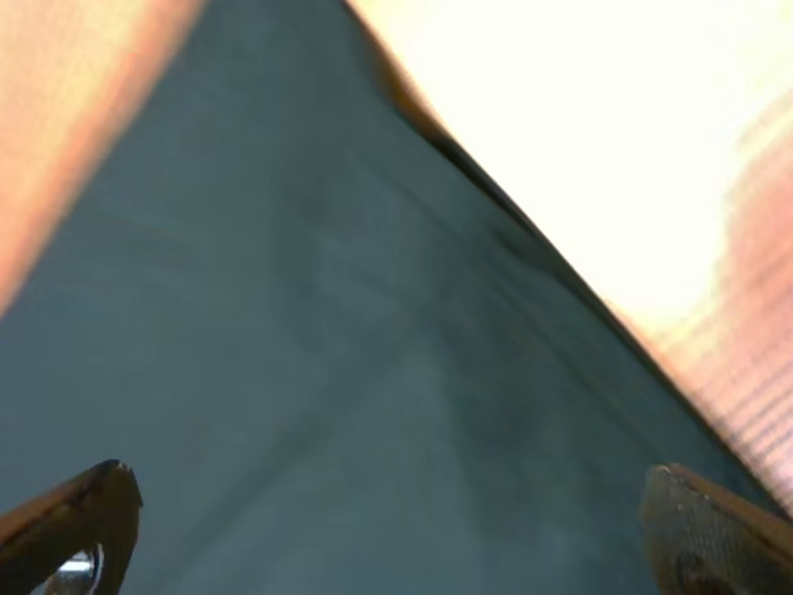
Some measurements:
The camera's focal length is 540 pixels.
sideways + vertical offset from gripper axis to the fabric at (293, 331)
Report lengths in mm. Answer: left 44 mm; down 45 mm
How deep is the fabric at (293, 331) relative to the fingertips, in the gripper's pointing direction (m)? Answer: about 0.143 m
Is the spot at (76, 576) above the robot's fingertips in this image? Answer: no
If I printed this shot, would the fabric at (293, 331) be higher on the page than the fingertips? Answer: yes
